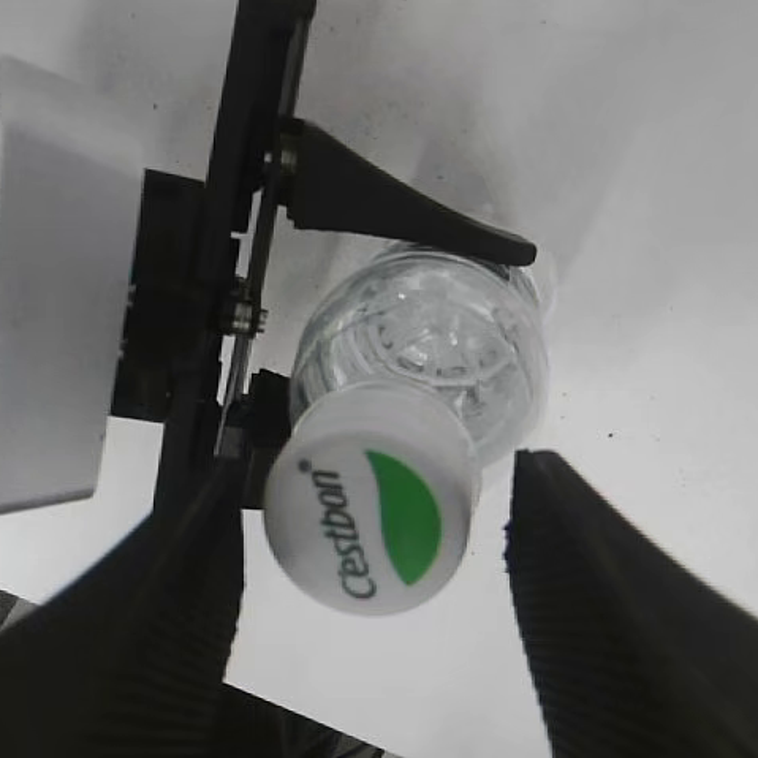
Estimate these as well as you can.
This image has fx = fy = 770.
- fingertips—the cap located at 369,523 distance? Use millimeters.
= 16
